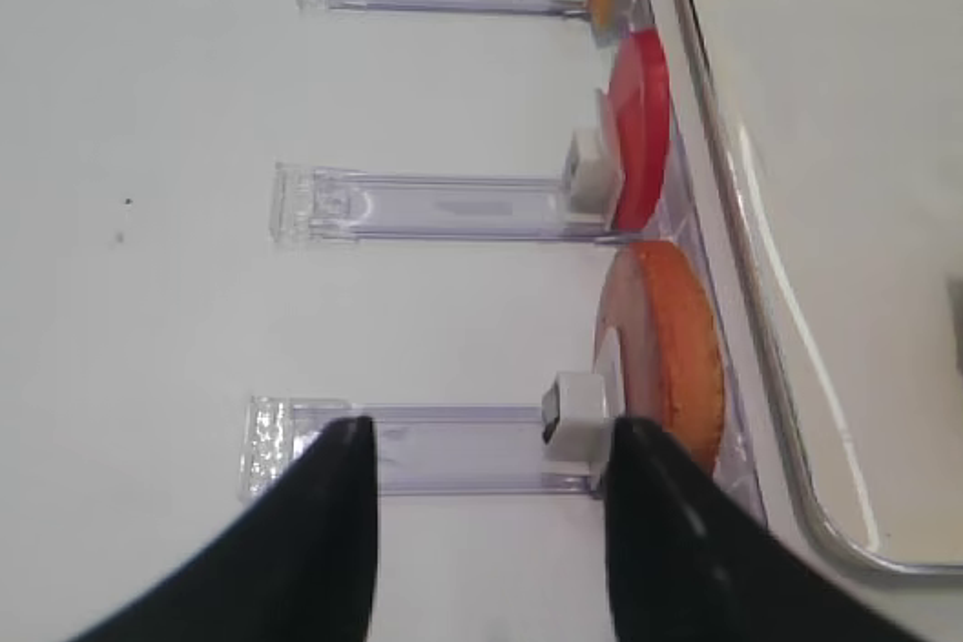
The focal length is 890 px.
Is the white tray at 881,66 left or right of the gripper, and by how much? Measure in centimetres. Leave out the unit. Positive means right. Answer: +21.0
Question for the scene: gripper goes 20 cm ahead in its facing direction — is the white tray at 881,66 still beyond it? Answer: yes
